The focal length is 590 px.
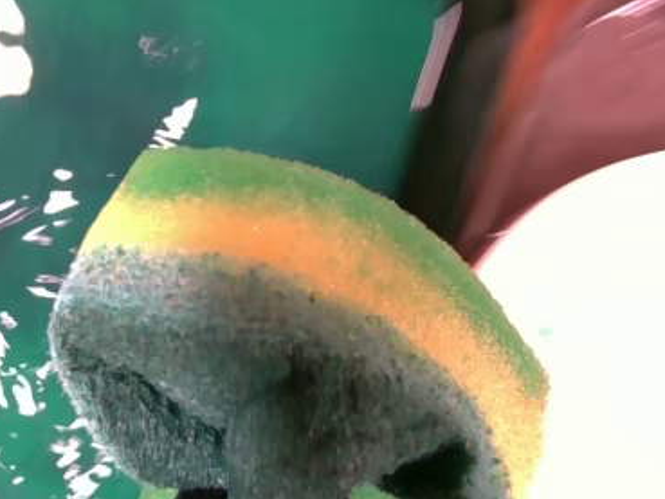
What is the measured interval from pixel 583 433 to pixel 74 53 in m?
0.262

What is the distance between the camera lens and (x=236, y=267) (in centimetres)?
7.3

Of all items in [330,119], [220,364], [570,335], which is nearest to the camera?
[220,364]

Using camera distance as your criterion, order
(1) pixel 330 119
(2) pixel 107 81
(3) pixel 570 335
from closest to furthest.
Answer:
(2) pixel 107 81 → (1) pixel 330 119 → (3) pixel 570 335

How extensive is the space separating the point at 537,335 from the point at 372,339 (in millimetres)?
197

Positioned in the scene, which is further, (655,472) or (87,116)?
(655,472)

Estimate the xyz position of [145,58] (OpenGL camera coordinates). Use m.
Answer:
(-0.063, 0.064, -0.190)

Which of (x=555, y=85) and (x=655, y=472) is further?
(x=655, y=472)

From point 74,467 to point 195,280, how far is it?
0.623 feet

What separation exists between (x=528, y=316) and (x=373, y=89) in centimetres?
11.2

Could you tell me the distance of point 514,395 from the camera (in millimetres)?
89

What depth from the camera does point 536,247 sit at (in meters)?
0.234

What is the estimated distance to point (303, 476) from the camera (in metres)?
0.074

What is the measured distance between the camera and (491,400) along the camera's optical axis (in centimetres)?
8.4

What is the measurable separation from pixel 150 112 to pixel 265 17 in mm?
50

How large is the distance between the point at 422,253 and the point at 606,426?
238 mm

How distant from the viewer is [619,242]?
25.0cm

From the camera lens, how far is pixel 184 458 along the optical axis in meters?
0.088

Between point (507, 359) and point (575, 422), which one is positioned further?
point (575, 422)

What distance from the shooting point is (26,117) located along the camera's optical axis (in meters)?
0.186

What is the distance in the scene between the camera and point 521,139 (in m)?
0.231

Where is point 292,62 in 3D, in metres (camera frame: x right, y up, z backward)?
(-0.014, 0.064, -0.202)

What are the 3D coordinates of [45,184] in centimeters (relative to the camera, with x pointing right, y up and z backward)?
(-9.9, 2.2, -19.3)
